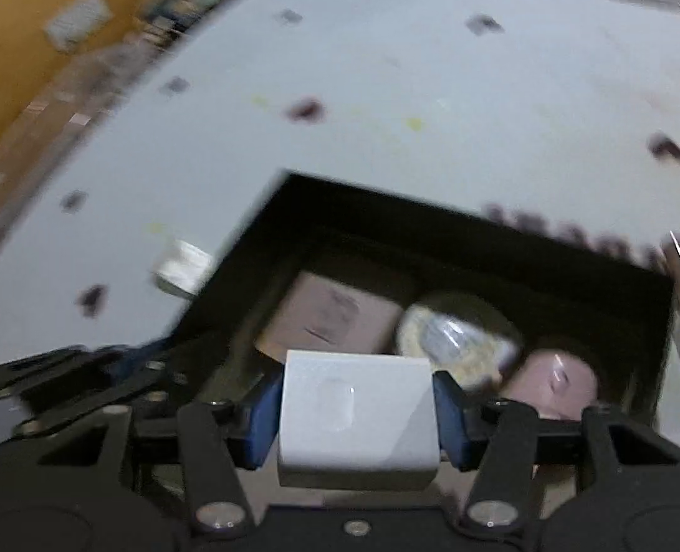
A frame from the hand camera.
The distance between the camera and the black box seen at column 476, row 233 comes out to 0.197 meters.
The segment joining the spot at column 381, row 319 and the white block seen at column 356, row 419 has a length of 0.119 meters.
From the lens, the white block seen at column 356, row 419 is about 0.116 meters away.
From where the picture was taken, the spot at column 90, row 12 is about 0.907 meters away.
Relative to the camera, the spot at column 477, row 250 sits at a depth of 0.208 meters.
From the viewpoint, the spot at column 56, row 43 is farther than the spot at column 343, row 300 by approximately 0.621 meters.
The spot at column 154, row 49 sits 0.642 meters from the camera.
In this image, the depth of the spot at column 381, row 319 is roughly 0.234 meters.
